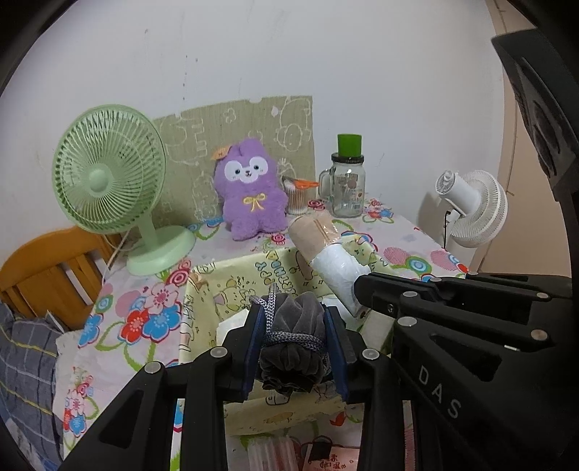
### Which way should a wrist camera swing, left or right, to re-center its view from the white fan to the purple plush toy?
left

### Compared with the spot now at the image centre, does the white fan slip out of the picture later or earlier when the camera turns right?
later

